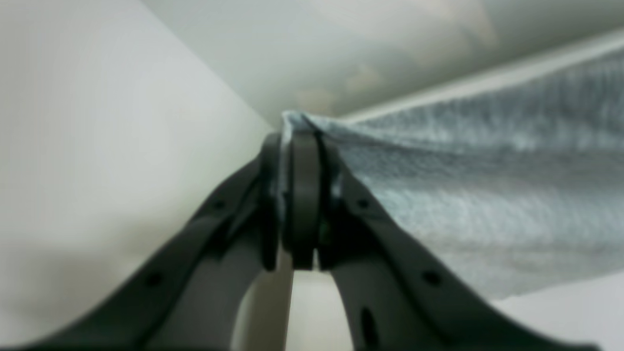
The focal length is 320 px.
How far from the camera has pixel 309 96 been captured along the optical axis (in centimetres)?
70.0

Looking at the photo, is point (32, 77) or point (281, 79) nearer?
point (32, 77)

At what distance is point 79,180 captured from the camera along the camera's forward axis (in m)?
0.441

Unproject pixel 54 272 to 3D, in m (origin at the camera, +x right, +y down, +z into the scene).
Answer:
(-0.341, 0.129, 0.403)

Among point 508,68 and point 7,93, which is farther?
point 508,68

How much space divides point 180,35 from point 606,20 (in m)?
0.713

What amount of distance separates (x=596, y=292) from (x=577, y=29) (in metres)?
0.403

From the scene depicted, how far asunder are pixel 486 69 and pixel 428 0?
6.94 inches

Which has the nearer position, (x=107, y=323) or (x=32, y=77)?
(x=107, y=323)

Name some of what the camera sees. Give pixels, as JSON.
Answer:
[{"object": "T-shirt", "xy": [501, 193]}]

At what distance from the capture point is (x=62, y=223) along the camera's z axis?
1.368ft

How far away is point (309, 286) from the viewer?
596 mm

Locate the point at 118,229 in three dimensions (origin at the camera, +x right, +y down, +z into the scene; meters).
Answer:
(-0.296, 0.083, 0.474)

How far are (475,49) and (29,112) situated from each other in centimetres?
69.6

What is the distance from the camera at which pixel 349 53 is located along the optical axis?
0.607m

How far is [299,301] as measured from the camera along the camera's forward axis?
59.1 centimetres

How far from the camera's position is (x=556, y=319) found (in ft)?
1.244

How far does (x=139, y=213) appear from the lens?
50.1 centimetres
